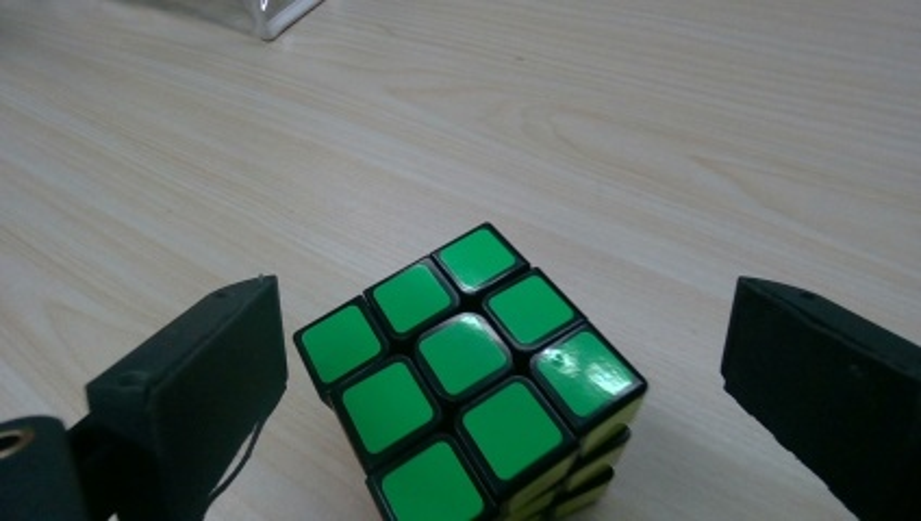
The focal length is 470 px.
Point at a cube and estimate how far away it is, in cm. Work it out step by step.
Pixel: (468, 367)
Edges: (360, 460), (596, 329)
Span in pixels = √((596 − 360)² + (460 − 329)²) = 270 px
Real span ≈ 5.4 cm
Depth = focal length × real span / span in pixels = 470 × 5.4 / 270 = 9.4 cm
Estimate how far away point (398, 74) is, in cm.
26.7
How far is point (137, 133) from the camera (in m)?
0.25
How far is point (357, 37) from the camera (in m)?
0.29
